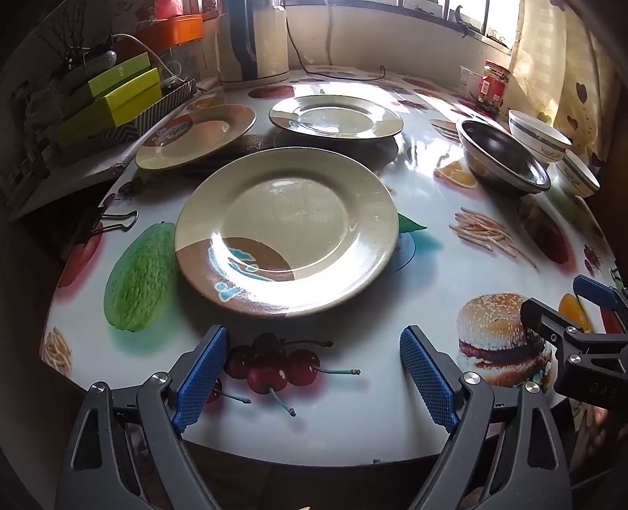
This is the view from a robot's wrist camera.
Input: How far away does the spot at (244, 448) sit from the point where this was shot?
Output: 8.7 cm.
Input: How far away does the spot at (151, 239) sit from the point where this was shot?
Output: 15.8 cm.
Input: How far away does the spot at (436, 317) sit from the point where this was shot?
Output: 12.2 cm.
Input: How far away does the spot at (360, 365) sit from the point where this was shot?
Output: 11.0 cm.
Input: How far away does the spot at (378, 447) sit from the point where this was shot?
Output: 8.7 cm.
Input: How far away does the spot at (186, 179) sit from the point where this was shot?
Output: 19.6 cm.
